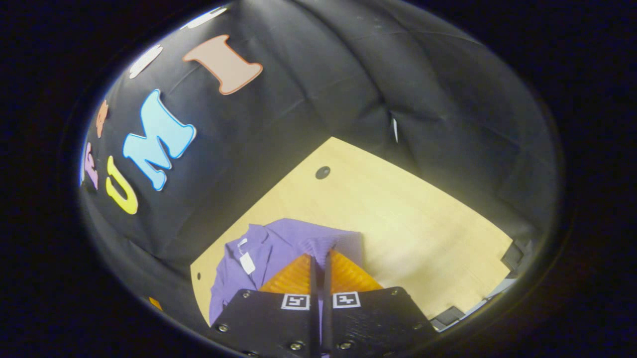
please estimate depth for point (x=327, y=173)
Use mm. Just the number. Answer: 487
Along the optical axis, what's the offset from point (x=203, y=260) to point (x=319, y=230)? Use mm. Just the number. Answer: -230
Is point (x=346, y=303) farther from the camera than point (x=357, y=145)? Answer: no
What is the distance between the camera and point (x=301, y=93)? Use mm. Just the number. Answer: 436
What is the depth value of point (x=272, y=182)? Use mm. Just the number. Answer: 600
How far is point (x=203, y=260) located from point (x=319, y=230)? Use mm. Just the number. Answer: 667
